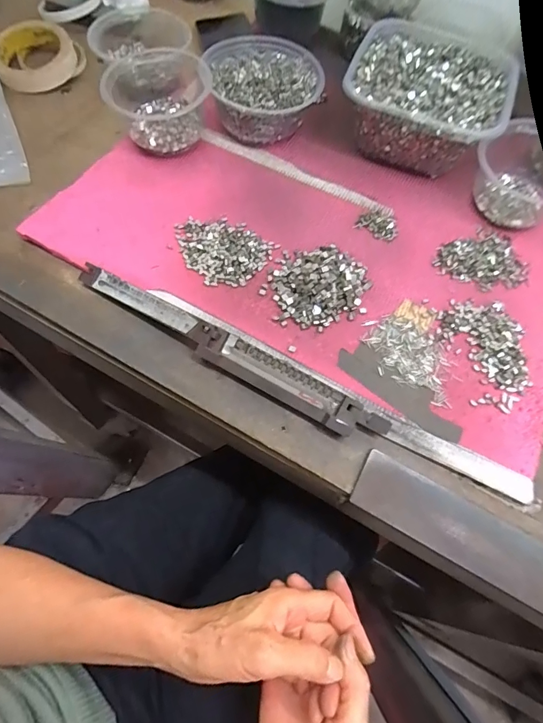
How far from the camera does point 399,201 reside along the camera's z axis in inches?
18.73

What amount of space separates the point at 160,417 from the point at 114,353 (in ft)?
1.859

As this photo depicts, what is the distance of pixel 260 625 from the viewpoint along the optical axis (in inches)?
11.29

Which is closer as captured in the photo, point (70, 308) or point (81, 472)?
point (70, 308)

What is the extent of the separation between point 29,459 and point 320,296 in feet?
1.967

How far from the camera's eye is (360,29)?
21.36 inches

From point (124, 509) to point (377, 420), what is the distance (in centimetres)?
32.2

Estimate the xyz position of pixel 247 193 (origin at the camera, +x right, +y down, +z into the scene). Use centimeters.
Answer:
(-2.6, -18.2, 45.5)

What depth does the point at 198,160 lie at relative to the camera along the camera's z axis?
1.533 feet

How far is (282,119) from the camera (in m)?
0.458

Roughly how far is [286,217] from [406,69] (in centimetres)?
23.0

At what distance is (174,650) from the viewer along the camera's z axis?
281 millimetres

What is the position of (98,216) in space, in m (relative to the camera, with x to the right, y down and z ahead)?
(-0.174, -0.146, 0.422)

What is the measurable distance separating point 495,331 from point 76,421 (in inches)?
37.35

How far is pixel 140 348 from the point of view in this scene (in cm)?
38.1

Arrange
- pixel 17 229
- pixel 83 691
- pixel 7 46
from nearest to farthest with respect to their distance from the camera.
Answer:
1. pixel 83 691
2. pixel 17 229
3. pixel 7 46

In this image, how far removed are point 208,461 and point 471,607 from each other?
452mm

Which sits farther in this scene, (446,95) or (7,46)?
(7,46)

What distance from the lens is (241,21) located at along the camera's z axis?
0.618 metres

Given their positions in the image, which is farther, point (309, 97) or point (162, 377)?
point (309, 97)

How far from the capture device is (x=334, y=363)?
0.381m

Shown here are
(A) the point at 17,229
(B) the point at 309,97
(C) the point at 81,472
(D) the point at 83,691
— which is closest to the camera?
(D) the point at 83,691

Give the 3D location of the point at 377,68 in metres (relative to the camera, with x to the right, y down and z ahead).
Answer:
(0.118, -0.325, 0.468)
